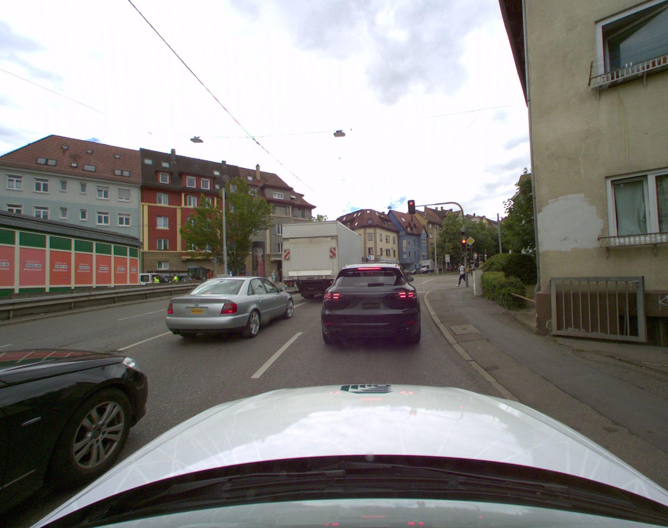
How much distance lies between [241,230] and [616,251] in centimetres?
2862

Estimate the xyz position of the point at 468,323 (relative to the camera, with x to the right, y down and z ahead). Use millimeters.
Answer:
(3248, 1418, 7113)

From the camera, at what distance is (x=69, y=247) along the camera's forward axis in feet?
50.6

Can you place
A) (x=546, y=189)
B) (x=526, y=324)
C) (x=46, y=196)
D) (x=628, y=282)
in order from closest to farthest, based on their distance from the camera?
(x=628, y=282) < (x=546, y=189) < (x=526, y=324) < (x=46, y=196)

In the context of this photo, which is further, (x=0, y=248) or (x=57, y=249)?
(x=57, y=249)

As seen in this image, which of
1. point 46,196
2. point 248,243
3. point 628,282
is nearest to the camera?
point 628,282

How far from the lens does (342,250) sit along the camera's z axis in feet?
46.2

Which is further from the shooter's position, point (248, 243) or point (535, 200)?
point (248, 243)

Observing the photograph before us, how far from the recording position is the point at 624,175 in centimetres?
518

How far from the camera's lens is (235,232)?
31796 millimetres

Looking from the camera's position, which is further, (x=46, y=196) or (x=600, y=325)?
(x=46, y=196)

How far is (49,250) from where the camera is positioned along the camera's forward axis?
14535 millimetres

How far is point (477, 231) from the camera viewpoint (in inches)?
2665

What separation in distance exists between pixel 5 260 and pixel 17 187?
37404 mm

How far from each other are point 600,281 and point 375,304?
4.25 metres

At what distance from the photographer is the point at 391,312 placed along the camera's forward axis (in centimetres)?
551

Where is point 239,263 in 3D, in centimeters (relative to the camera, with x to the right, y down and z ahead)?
(-909, -2, 3121)

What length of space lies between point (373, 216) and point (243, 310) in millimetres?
66243

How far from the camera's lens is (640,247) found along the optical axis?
4.99 metres

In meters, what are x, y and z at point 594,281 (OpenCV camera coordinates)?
(4.87, 0.32, 5.32)

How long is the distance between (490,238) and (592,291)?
2629 inches

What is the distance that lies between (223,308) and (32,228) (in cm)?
1249

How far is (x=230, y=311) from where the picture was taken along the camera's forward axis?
660 centimetres
